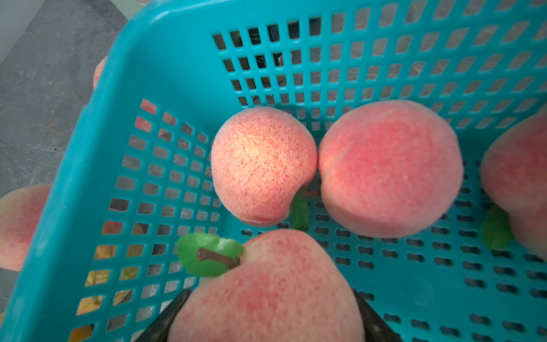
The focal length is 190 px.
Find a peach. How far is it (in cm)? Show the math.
Pixel: (265, 150)
Edges: (228, 210), (291, 115)
Apparent size = √((291 − 228)² + (210 − 115)²) = 114 px
Real size ≈ 6.5 cm
Depth = focal length × real size ÷ apparent size = 190 × 6.5 ÷ 114 = 10.8 cm
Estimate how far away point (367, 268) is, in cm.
13.5
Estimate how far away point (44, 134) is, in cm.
28.0
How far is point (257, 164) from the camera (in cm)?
10.0
